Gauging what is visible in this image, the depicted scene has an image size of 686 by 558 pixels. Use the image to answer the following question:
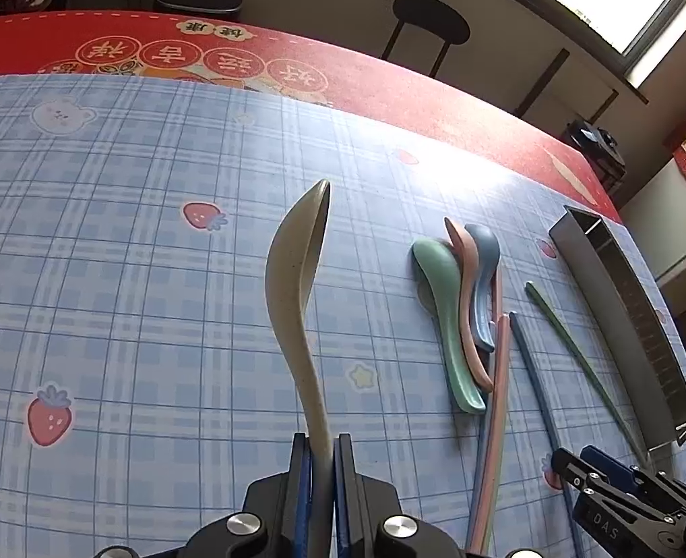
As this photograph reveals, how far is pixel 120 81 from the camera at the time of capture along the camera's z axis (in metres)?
0.319

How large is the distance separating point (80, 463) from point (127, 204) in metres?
0.164

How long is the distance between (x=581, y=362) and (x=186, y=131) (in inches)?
15.42

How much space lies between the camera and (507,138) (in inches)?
22.15

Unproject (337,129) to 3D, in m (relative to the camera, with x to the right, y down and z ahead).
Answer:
(-0.004, -0.144, 0.383)

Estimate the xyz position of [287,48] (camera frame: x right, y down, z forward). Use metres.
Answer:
(-0.066, -0.298, 0.471)

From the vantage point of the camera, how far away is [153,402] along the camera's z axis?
0.179m

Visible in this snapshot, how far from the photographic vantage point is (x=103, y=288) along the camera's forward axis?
0.203m

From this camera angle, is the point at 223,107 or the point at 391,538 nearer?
the point at 391,538

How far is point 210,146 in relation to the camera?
0.303 m

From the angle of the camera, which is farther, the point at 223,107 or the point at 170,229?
the point at 223,107

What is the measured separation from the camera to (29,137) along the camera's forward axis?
0.799 feet

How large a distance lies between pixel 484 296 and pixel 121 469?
27.2 centimetres

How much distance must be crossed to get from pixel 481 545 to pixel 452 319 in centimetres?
14.9

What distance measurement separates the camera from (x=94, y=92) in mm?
299

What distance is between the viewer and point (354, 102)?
43.3 centimetres

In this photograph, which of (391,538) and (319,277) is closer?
(391,538)

